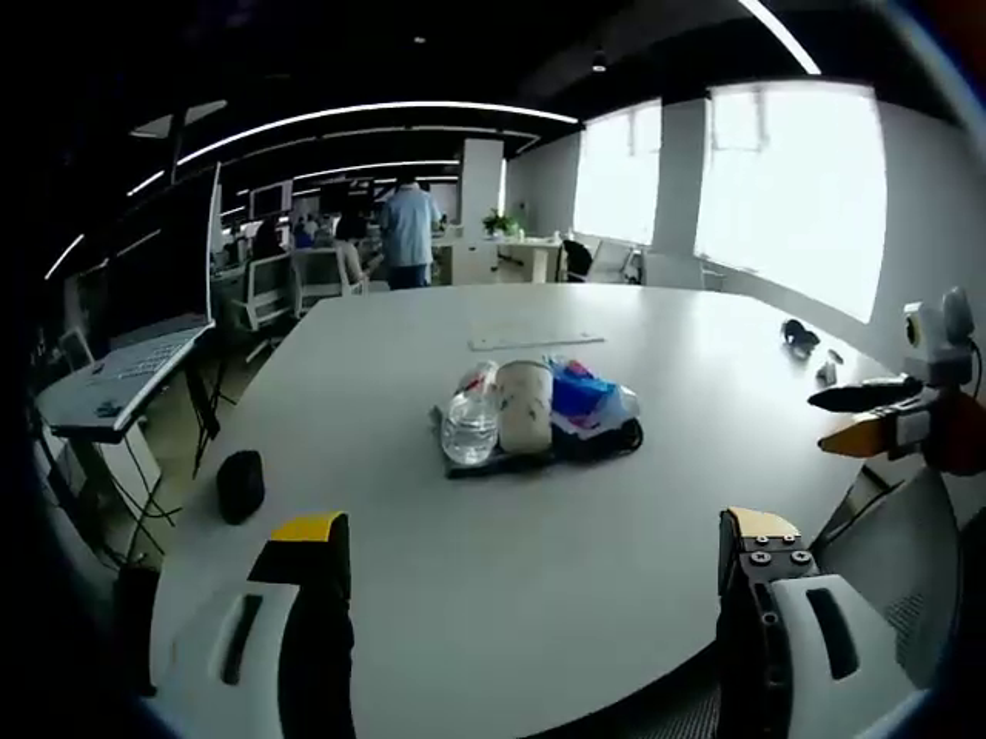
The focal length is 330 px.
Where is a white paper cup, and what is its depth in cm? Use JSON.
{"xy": [526, 381], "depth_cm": 33.6}
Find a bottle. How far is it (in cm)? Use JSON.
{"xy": [470, 416], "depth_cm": 34.2}
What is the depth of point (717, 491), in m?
0.304
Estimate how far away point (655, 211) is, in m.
2.889
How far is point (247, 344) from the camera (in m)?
2.292
